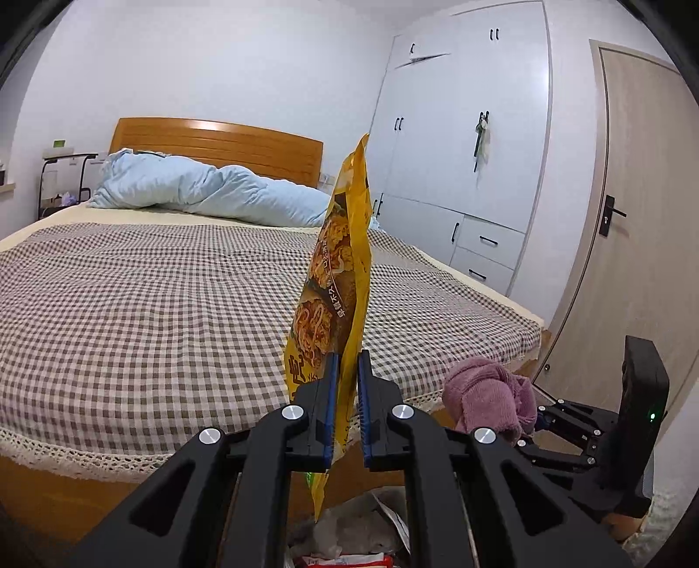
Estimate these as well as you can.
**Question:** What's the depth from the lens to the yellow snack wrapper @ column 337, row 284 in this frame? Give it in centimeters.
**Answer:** The yellow snack wrapper @ column 337, row 284 sits about 12.5 centimeters away.

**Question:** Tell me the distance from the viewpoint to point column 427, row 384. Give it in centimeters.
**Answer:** Approximately 31.2 centimeters.

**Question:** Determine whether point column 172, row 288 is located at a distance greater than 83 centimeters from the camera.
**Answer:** No

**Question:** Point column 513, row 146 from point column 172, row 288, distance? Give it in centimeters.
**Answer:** It's about 162.1 centimeters.

